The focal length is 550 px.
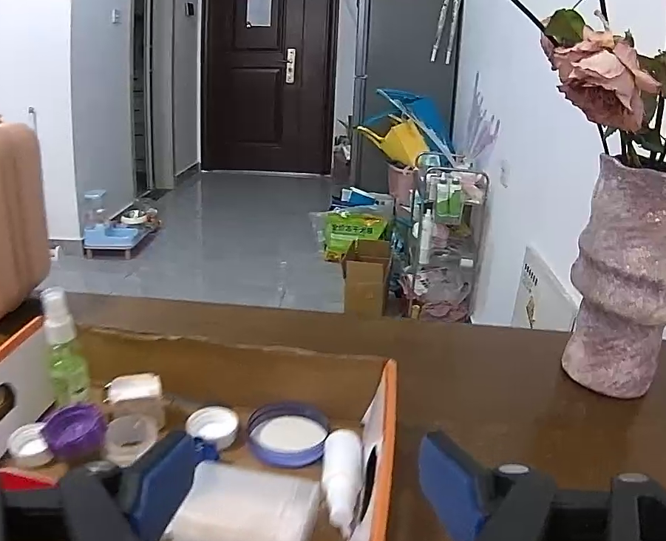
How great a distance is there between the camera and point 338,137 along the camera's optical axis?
461.2 cm

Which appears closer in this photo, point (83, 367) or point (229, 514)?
point (229, 514)

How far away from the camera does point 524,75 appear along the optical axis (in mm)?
1629

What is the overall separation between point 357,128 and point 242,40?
2245 mm

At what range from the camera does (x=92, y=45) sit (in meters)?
2.677

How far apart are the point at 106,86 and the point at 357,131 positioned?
4.912 feet

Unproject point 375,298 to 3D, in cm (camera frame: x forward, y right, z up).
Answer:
(223.4, 17.1, -11.5)

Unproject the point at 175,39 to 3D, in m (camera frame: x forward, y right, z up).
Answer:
(3.902, -1.200, 1.819)

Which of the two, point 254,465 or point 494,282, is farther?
point 494,282

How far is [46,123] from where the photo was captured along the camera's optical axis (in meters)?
2.560

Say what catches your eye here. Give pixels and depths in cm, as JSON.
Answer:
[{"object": "purple cap", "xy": [75, 430], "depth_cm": 37.2}, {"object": "blue-rimmed lid", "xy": [287, 432], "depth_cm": 43.7}, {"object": "white bottle", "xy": [343, 470], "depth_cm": 36.2}, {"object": "orange-edged cardboard box", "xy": [385, 466], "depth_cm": 31.7}, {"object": "green spray bottle", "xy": [63, 352], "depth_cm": 39.1}, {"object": "white container", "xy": [245, 518], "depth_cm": 30.6}]

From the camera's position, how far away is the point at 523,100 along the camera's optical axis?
1635 millimetres

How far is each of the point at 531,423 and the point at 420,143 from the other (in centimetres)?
226.4

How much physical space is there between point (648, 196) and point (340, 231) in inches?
95.65

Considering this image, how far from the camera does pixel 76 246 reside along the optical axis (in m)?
2.821

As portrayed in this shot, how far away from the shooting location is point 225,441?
0.417 meters

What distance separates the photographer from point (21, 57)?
7.943ft

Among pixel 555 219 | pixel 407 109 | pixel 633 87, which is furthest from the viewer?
pixel 407 109
